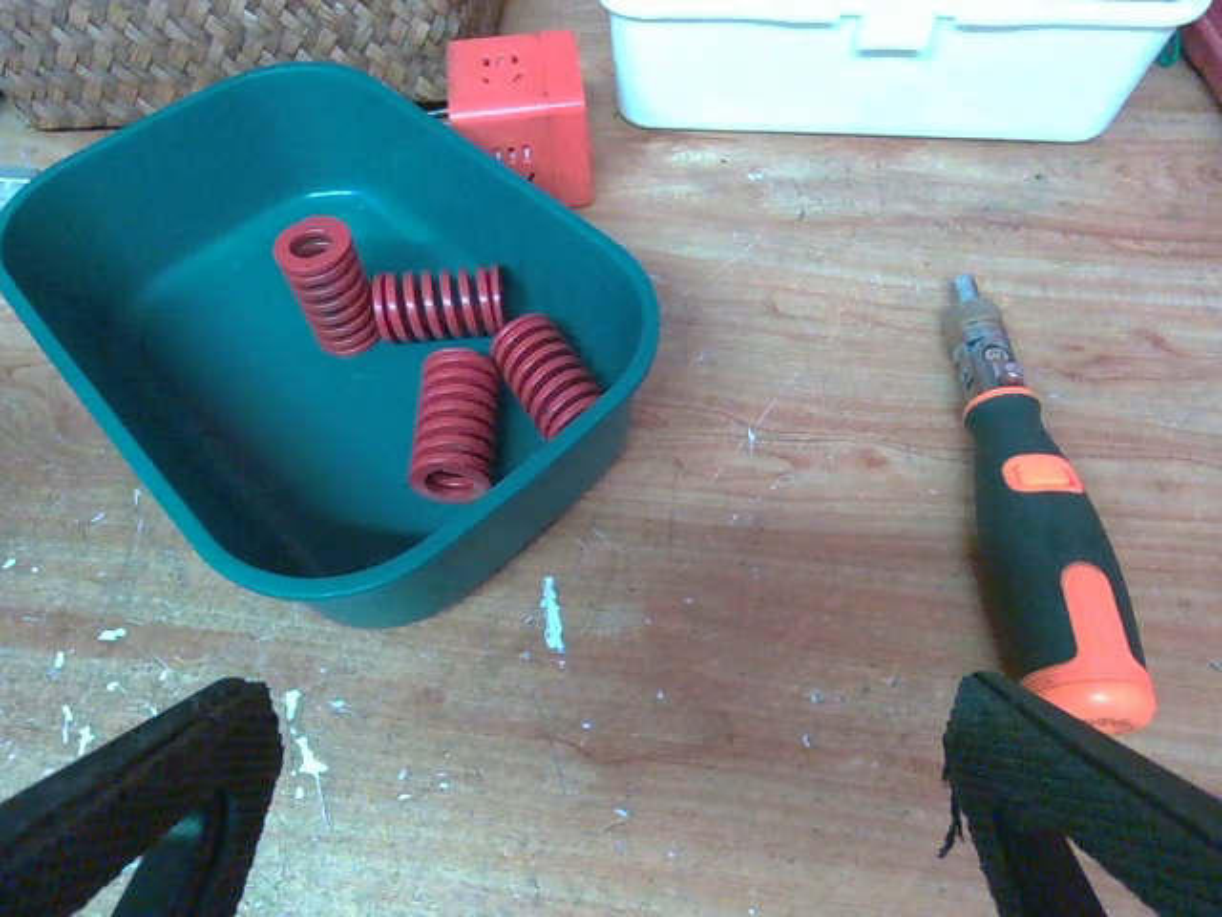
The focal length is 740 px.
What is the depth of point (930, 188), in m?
0.364
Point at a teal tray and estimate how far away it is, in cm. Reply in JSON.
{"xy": [270, 444], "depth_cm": 29.5}
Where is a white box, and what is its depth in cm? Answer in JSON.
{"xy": [884, 67], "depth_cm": 34.7}
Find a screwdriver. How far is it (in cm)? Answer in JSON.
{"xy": [1066, 625], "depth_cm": 21.4}
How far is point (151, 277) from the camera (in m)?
0.332
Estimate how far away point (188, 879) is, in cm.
8.0
